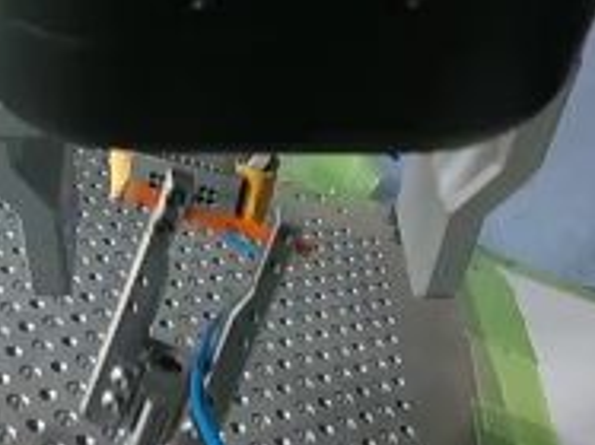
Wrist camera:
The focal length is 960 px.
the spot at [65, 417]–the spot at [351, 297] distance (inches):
8.7
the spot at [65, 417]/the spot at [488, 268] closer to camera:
spot at [65, 417]
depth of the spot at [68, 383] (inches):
15.4
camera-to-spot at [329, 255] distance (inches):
23.3
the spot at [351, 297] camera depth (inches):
21.8
